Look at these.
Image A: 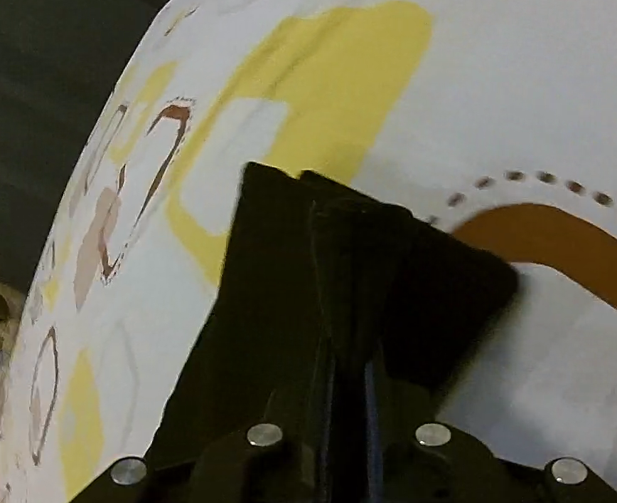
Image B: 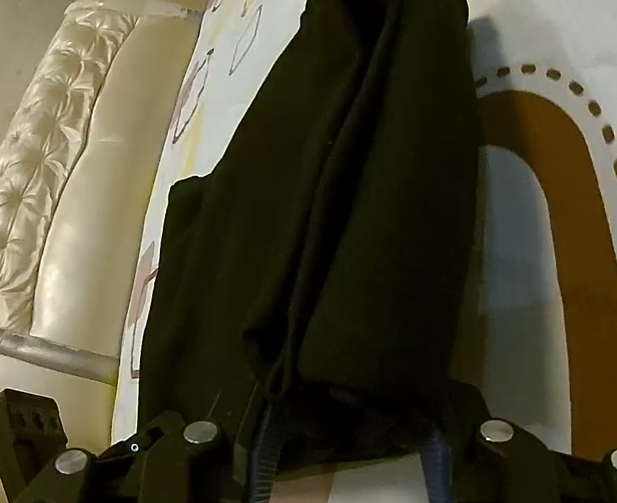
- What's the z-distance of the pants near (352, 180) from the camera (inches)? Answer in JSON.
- {"answer_in": 4.1}
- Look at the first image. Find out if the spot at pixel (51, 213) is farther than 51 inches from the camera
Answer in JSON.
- {"answer": true}
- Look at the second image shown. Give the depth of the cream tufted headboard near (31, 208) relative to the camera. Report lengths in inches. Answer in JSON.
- {"answer_in": 41.9}
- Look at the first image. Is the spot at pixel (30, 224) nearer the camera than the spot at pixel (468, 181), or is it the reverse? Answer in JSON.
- {"answer": "spot at pixel (468, 181)"}
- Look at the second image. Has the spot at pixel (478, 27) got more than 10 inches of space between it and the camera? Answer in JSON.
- {"answer": false}
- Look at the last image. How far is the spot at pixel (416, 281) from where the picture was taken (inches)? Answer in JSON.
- {"answer_in": 3.6}
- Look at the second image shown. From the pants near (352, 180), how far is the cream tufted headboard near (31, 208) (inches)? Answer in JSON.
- {"answer_in": 49.5}
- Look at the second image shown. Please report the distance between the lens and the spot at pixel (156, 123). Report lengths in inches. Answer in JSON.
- {"answer_in": 49.2}
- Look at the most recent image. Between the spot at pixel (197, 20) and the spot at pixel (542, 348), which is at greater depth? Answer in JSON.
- {"answer": "spot at pixel (197, 20)"}
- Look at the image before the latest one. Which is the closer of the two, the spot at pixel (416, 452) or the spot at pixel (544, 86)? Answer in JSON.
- {"answer": "spot at pixel (416, 452)"}
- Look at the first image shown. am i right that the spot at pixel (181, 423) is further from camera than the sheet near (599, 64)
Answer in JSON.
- {"answer": true}
